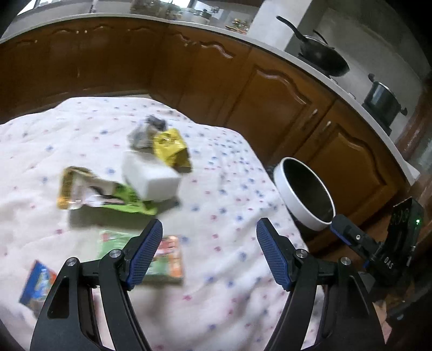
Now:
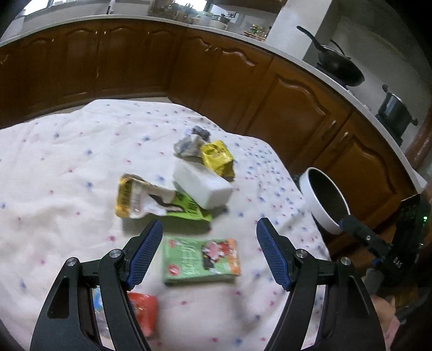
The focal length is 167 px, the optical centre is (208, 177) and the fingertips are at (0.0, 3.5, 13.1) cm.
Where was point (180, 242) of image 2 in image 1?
[115, 237]
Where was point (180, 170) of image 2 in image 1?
[125, 161]
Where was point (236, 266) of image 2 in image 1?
[178, 267]
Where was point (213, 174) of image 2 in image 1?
[160, 164]
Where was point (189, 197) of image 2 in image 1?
[130, 189]
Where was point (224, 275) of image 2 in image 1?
[162, 277]
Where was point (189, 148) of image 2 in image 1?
[142, 138]
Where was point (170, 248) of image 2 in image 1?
[102, 242]
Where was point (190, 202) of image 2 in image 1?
[130, 194]
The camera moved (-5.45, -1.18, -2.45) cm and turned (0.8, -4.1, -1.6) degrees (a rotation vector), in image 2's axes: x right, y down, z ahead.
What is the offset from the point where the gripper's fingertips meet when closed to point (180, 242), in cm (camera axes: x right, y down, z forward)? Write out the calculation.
Match in image 1: (115, 237)
Lens distortion: too large to triangulate
Depth by eye: about 16.8 cm
Right of the camera: about -3.0 cm
Down from the camera: about 7.0 cm
From the fingertips = (right, down, depth) - fingertips = (-3.0, 7.0, 16.8) - (0.0, 3.5, 13.1) = (-3.0, 3.5, 3.7) cm
Between the fingers? no
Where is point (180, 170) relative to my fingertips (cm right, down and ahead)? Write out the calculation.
Match in image 1: (125, 161)
Lens distortion: too large to triangulate
Depth by eye: about 23.3 cm
Right of the camera = (x - centre x) * depth / focal length = (180 - 208) * 23.3 / 167 = -3.9 cm
Down from the camera = (y - centre y) * depth / focal length = (170 - 177) * 23.3 / 167 = -1.0 cm
From the fingertips = (right, down, depth) - fingertips = (-3.9, -1.0, 23.3) - (0.0, 3.5, 13.1) = (-3.9, -4.5, 10.2) cm
Between the fingers? no
